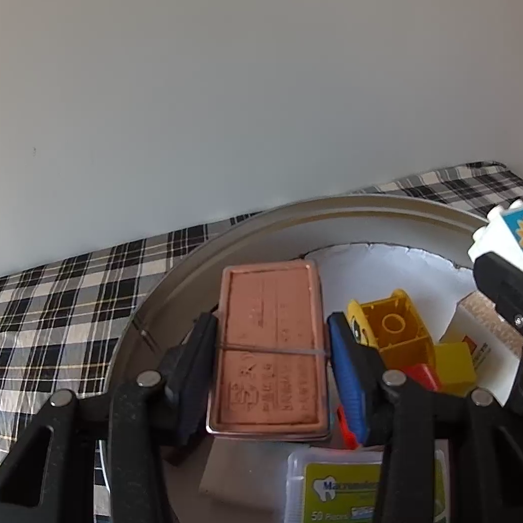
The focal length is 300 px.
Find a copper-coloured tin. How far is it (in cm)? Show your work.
Pixel: (270, 346)
Edge pixels: (216, 350), (326, 350)
Size in the image = 326 - 216 = 110 px
Actual size ≈ 3.9 cm
Distance from the camera = focal length × actual size / size in the image = 300 × 3.9 / 110 = 10.6 cm
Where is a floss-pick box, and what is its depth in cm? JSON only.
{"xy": [338, 496], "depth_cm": 7.9}
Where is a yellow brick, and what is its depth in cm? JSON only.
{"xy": [400, 327], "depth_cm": 14.6}
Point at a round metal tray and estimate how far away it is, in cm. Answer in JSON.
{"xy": [180, 272], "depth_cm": 17.1}
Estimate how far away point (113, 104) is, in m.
0.233
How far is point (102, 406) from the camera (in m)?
0.070
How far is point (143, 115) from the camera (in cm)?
24.7
